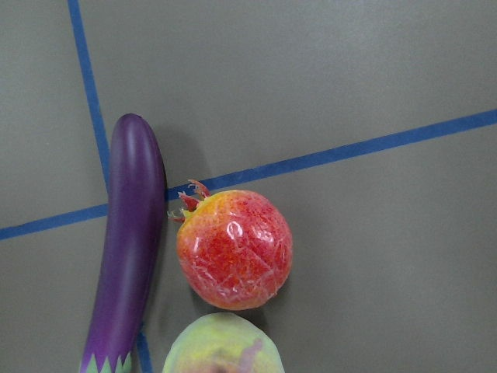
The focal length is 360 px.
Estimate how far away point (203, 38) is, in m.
0.29
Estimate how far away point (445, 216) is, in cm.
25.8
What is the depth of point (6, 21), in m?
0.33
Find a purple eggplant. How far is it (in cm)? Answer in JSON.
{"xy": [137, 182], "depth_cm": 26.4}
